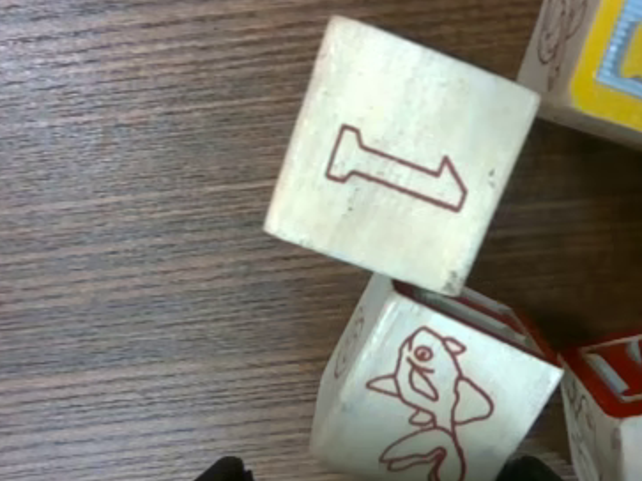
Find the depth of the white cube at x=412, y=121. No need to be exact. Use a full sentence. From the lens, the white cube at x=412, y=121 is about 0.07m away.
Wider than 0.01m? I mean the white cube at x=412, y=121. Yes
